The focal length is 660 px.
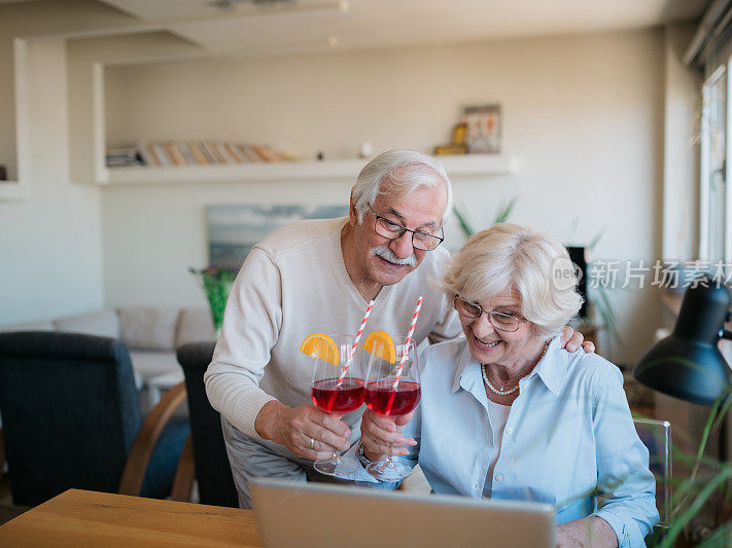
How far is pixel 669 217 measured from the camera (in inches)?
189

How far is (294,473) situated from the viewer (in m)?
1.93

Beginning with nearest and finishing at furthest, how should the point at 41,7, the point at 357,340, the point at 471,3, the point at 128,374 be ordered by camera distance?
the point at 357,340
the point at 128,374
the point at 471,3
the point at 41,7

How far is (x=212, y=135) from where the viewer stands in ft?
19.5

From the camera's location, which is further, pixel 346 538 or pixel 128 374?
pixel 128 374

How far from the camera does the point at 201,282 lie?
5.83 m

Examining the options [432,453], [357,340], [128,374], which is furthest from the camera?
[128,374]

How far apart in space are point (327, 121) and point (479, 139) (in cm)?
134

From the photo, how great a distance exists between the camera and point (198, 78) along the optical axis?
19.6ft

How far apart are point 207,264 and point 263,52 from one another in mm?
1949

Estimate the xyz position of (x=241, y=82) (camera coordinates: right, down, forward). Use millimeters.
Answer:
(-1113, -1711, 5860)

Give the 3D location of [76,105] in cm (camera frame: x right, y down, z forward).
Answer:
(-255, -149, 578)

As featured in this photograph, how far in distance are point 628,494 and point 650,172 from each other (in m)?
4.14

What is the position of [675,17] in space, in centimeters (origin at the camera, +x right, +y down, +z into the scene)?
(215, -178, 454)

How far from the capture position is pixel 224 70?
589 cm

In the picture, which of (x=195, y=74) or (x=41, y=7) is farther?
(x=195, y=74)

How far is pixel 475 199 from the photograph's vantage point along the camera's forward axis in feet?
17.4

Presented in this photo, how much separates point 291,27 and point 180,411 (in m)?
2.83

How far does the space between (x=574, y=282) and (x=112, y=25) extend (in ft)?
14.7

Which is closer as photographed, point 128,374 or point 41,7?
point 128,374

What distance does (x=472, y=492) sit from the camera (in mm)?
1419

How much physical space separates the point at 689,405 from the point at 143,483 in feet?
8.37

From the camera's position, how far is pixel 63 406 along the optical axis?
102 inches
